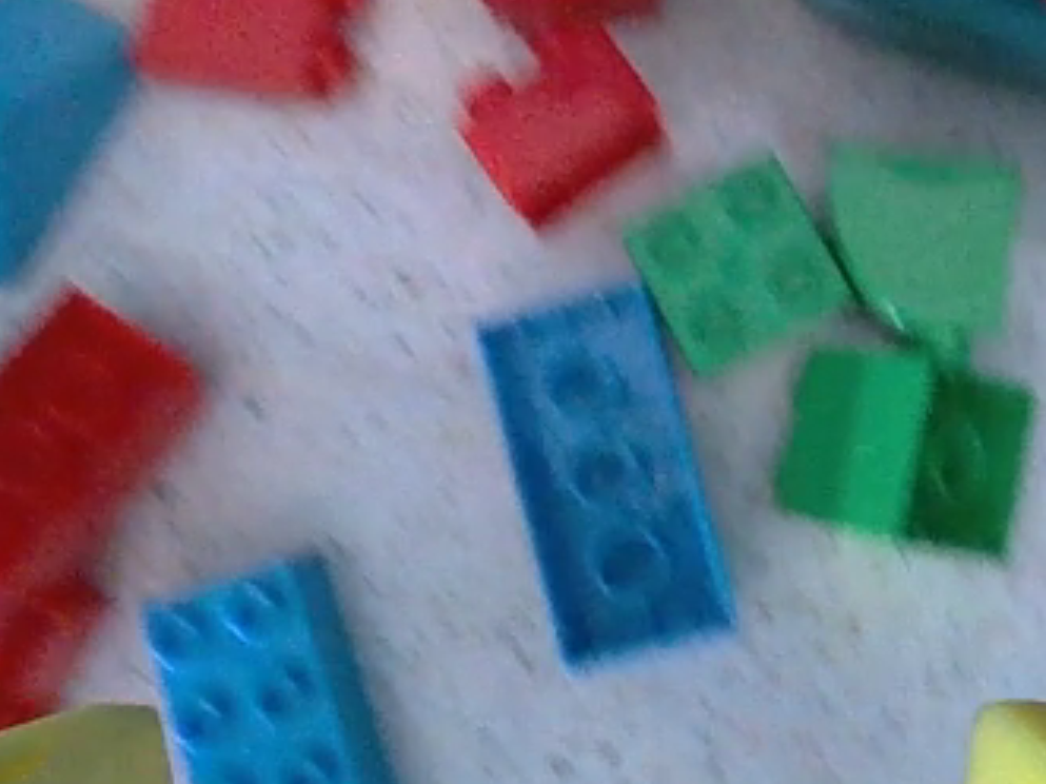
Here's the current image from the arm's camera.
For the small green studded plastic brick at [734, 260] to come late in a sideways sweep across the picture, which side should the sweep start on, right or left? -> left
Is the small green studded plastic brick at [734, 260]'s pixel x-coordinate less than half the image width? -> no
